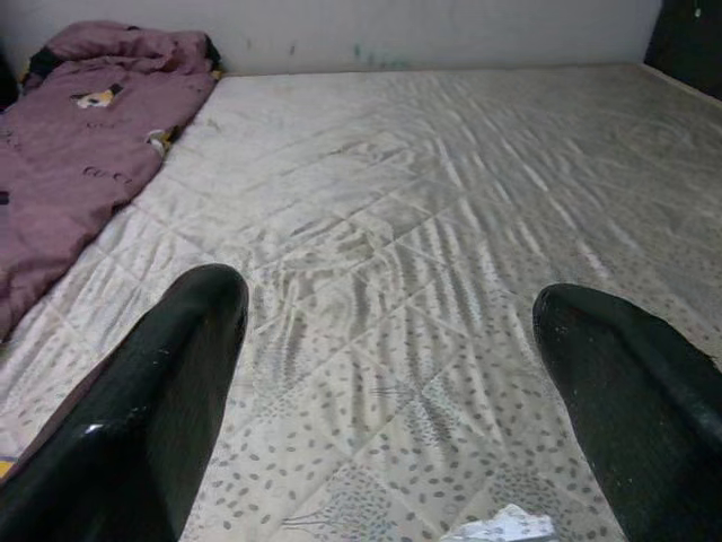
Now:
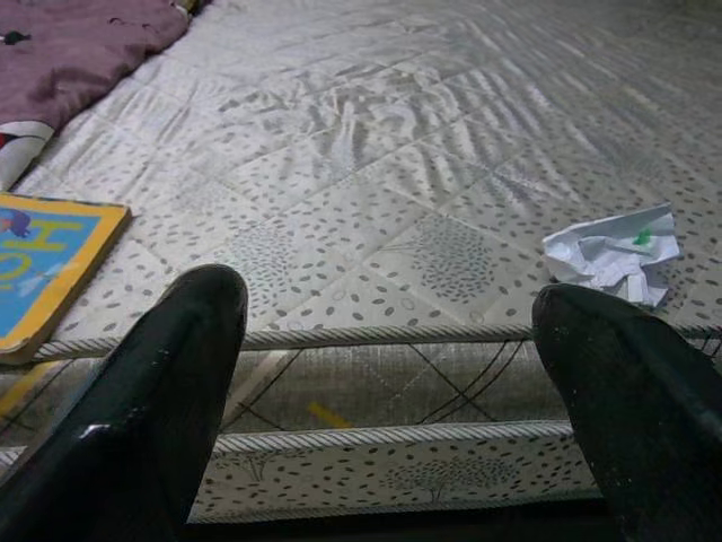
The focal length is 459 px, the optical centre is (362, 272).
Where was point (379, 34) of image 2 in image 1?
[345, 165]
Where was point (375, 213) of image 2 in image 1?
[289, 465]
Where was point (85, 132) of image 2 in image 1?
[35, 333]
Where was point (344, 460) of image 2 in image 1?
out of view
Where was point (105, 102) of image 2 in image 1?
[63, 283]
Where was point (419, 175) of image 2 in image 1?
[343, 401]
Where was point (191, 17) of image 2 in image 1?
[168, 146]
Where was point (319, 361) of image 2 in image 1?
out of view
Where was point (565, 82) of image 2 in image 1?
[520, 237]
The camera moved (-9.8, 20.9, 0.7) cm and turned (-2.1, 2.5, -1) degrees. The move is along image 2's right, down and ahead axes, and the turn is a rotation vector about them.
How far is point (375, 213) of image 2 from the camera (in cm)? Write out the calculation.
In image 1: (289, 465)
Lens distortion: small
Without the rotation = (289, 465) rotated by (2.1, -2.5, 1) degrees = (266, 445)
Parallax in y = 445 - 213 = 232 px
Pixels from centre = 445 - 272 = 173 px
Depth = (focal length * move down - pixels from centre * move ahead) / parallax = (459 * 20.9 - 173 * 0.7) / 232 = (9593.1 - 121.1) / 232 = 9472 / 232 = 40.8 cm
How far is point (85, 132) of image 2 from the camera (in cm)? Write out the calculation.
In image 1: (35, 333)
Lens distortion: small
Without the rotation = (35, 333) rotated by (2.1, -2.5, 1) degrees = (4, 312)
Parallax in y = 312 - 132 = 180 px
Pixels from centre = 312 - 272 = 40 px
Depth = (focal length * move down - pixels from centre * move ahead) / parallax = (459 * 20.9 - 40 * 0.7) / 180 = (9593.1 - 28) / 180 = 9565.1 / 180 = 53.1 cm
